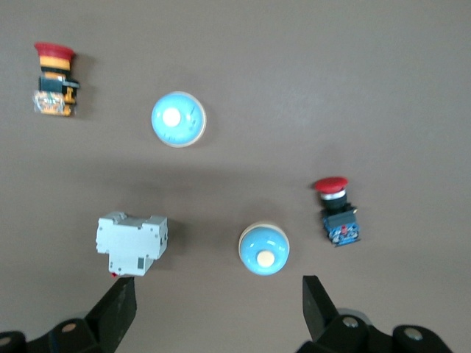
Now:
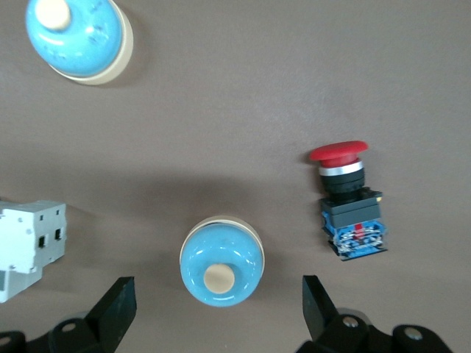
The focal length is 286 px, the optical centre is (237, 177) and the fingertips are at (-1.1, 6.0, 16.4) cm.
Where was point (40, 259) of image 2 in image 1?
[160, 251]
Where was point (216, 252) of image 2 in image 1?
[262, 244]
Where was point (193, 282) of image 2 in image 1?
[249, 261]
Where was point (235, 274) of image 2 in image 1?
[274, 256]
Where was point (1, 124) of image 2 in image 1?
[129, 172]
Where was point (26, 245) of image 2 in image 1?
[156, 243]
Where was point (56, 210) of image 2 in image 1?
[164, 222]
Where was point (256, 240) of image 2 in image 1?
[284, 237]
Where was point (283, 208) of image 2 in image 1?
[299, 216]
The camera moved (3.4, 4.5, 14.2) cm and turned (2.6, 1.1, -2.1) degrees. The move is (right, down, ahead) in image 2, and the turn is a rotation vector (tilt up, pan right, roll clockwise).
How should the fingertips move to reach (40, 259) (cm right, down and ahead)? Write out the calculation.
Match in image 1: (160, 251)
Lens distortion: small
With the camera's turn undone = (160, 251) rotated by (-2.6, -1.1, 2.1) degrees = (150, 262)
Disparity in x = 150 - 40 = 110 px
Pixels from centre = 150 - 237 = -87 px
Depth = (focal length * move right - pixels from centre * move ahead) / disparity = (286 * 3.4 - (-87) * 14.2) / 110 = (972.4 - (-1235.4)) / 110 = 2207.8 / 110 = 20.1 cm
Right of the camera: about -14.0 cm
Down from the camera: about 5.9 cm
From the fingertips = (right, down, depth) - fingertips = (-14.0, 5.9, 20.1) - (-1.1, 6.0, 16.4) = (-12.9, -0.1, 3.7) cm
Between the fingers? no
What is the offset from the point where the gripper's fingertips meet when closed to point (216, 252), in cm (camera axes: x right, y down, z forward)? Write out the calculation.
Match in image 1: (262, 244)
Lens distortion: small
With the camera's turn undone = (262, 244) rotated by (-2.6, -1.1, 2.1) degrees = (254, 259)
Disparity in x = 254 - 216 = 38 px
Pixels from centre = 254 - 237 = 17 px
Depth = (focal length * move right - pixels from centre * move ahead) / disparity = (286 * 3.4 - 17 * 14.2) / 38 = (972.4 - 241.4) / 38 = 731 / 38 = 19.2 cm
Right of the camera = (x - centre x) * depth / focal length = (216 - 237) * 19.2 / 286 = -1.4 cm
Down from the camera = (y - centre y) * depth / focal length = (252 - 177) * 19.2 / 286 = 5.0 cm
From the fingertips = (right, down, depth) - fingertips = (-1.4, 5.0, 19.2) - (-1.1, 6.0, 16.4) = (-0.3, -1.0, 2.8) cm
Between the fingers? no
